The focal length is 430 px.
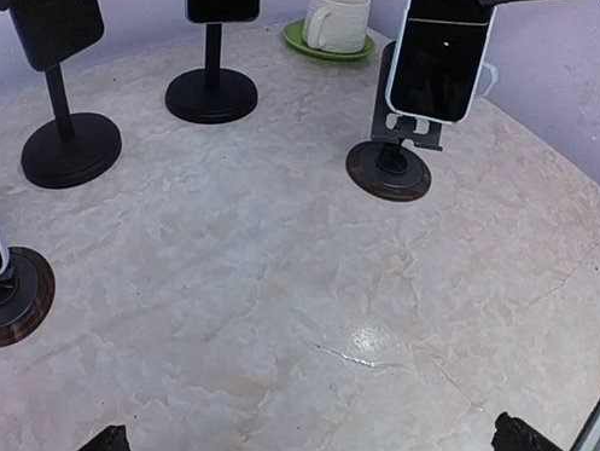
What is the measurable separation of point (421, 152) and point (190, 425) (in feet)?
1.260

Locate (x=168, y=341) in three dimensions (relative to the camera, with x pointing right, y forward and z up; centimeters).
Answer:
(-9.5, 28.8, -8.2)

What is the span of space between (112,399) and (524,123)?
72.3cm

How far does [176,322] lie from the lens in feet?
0.985

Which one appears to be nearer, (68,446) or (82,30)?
(68,446)

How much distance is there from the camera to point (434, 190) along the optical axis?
1.450 feet

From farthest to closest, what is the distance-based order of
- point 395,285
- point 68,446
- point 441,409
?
1. point 395,285
2. point 441,409
3. point 68,446

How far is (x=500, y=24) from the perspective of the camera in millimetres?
617

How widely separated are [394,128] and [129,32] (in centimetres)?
44.0

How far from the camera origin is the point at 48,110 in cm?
45.7

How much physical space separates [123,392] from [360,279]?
0.670ft

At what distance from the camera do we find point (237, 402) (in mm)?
266

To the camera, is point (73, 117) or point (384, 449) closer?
point (384, 449)

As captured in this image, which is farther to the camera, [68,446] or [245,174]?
[245,174]

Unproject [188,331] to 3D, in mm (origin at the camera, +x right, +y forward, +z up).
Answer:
(-81, 297, -77)

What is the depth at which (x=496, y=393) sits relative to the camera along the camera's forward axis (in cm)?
29.0

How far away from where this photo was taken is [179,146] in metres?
0.434

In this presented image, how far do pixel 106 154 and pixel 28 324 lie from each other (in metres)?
0.193

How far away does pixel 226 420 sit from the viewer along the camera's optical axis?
0.257 meters

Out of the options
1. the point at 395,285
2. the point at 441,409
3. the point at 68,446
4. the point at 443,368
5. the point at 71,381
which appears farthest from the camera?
the point at 395,285

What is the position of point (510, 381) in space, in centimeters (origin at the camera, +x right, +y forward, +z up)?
(16.8, 29.8, -12.4)

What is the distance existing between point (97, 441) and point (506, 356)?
1.065 ft

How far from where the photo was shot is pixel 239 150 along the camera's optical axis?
44.2 centimetres
